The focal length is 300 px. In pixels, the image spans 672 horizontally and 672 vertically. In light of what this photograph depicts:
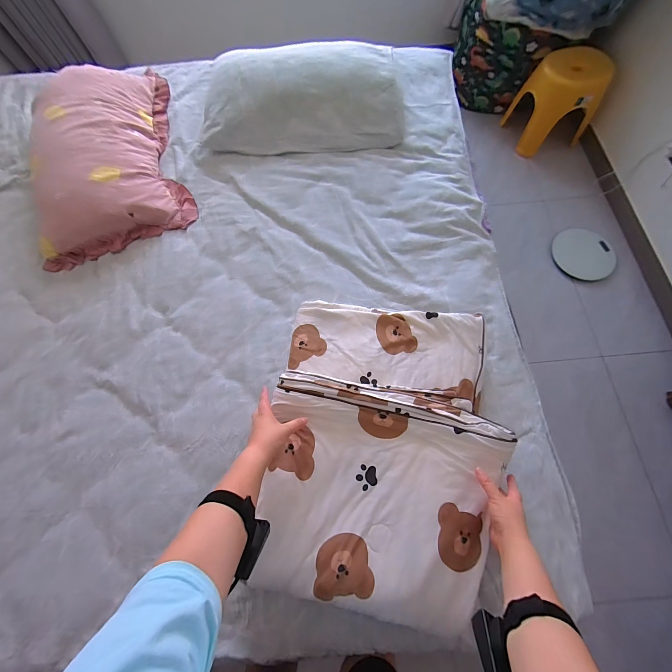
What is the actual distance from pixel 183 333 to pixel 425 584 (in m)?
0.763

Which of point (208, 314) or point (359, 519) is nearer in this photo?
point (359, 519)

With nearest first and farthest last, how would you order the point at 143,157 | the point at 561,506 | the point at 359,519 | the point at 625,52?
the point at 359,519
the point at 561,506
the point at 143,157
the point at 625,52

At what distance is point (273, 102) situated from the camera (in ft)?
3.075

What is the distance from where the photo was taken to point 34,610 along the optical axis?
23.82 inches

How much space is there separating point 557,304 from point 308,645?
1.555 m

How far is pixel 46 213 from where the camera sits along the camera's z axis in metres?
0.812

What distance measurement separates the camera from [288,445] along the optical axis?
59.6cm

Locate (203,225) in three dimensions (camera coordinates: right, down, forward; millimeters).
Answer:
(-409, -341, 927)

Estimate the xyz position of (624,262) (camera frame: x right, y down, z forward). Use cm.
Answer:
(135.6, -34.6, 141.1)

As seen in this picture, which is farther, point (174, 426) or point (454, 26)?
point (454, 26)

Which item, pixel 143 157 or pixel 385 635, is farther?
pixel 143 157

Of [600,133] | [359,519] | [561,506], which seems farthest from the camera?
[600,133]

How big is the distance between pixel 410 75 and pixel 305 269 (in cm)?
85.7

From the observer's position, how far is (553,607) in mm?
356

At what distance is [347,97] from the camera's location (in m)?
0.925

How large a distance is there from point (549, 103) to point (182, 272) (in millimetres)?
1829

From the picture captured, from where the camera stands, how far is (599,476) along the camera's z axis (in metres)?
1.205

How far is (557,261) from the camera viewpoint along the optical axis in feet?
4.725

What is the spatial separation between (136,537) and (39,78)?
166.1cm

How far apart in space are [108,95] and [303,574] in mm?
1471

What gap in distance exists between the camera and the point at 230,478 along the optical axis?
42.8cm

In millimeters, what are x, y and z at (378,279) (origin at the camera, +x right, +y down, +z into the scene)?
(117, -157, 830)
